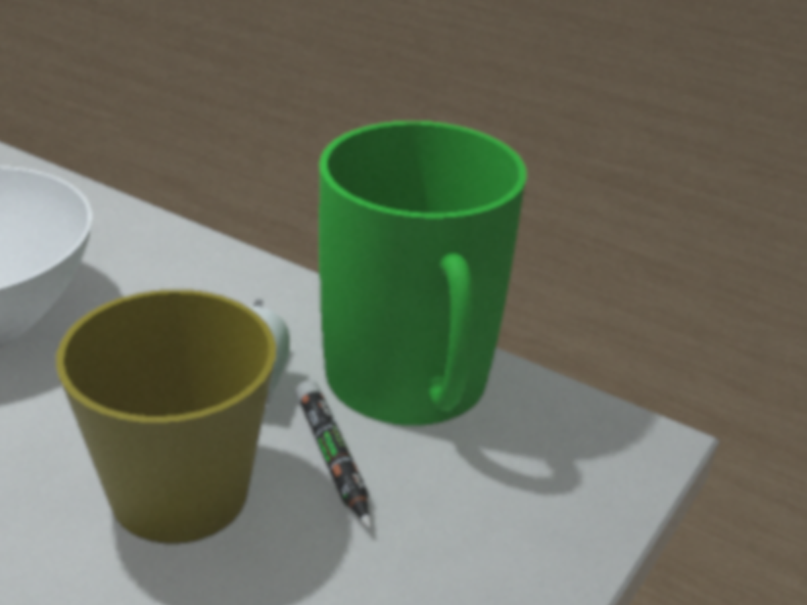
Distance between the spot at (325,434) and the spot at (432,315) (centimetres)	7.5 cm
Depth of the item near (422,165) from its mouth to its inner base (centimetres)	11.6 cm
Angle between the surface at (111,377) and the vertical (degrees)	10°
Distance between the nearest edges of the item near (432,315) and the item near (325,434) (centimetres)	0.7 cm
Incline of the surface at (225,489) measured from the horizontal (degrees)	80°
